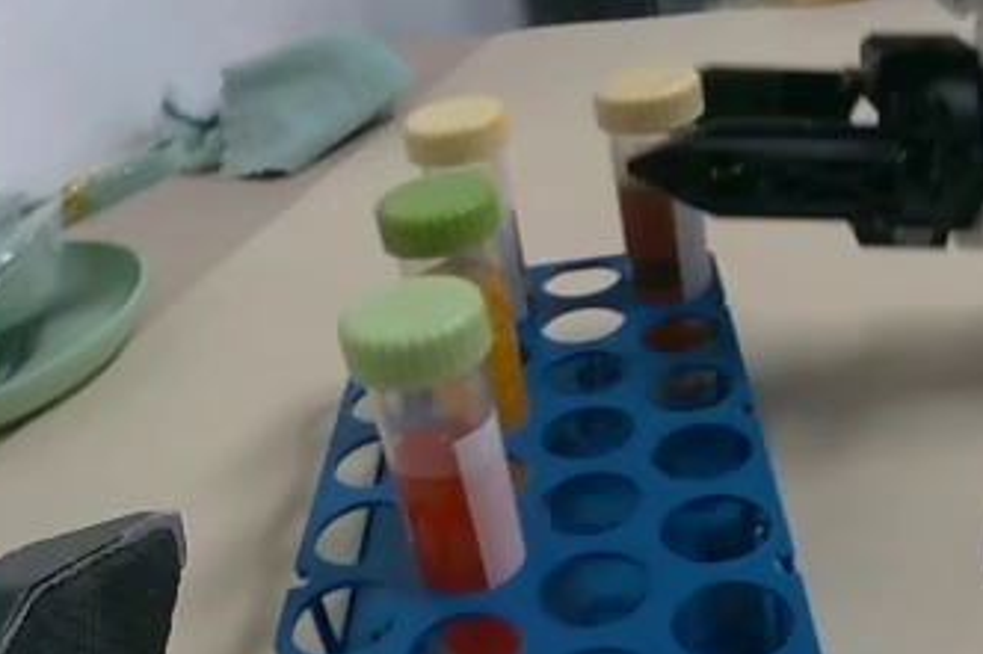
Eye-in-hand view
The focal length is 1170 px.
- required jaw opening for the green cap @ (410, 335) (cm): 3.2
